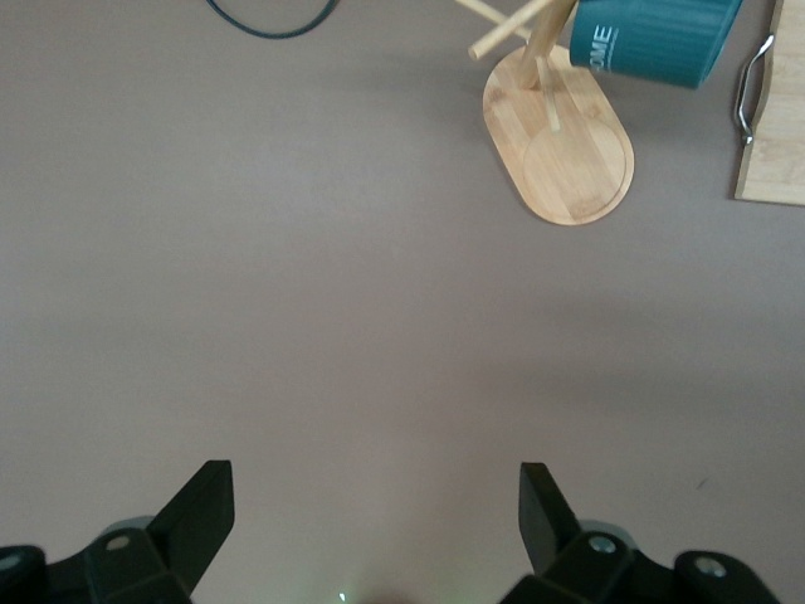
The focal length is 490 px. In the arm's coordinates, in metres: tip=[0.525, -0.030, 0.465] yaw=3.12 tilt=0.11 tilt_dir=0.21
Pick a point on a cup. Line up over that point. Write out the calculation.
Cup: at (654, 38)
Spot straight below the gripper: (439, 313)
Error right in the picture ≈ 0.166 m
Error up in the picture ≈ 0.227 m
Picture right, in the arm's axes = (cos(yaw), sin(yaw)) = (cos(3.12), sin(3.12)) = (-1.000, 0.022)
Picture up, in the arm's axes = (-sin(yaw), cos(yaw)) = (-0.022, -1.000)
Move = error right × picture right + error up × picture up = 0.166 × (-1.000, 0.022) + 0.227 × (-0.022, -1.000) = (-0.171, -0.223) m
Goal = tip + move = (0.525, -0.030) + (-0.171, -0.223) = (0.354, -0.253) m
Length of the move = √((-0.171)² + (-0.223)²) = 0.281 m
Lined up before moving (within 0.02 m)? 0.281 ≥ 0.02, so no
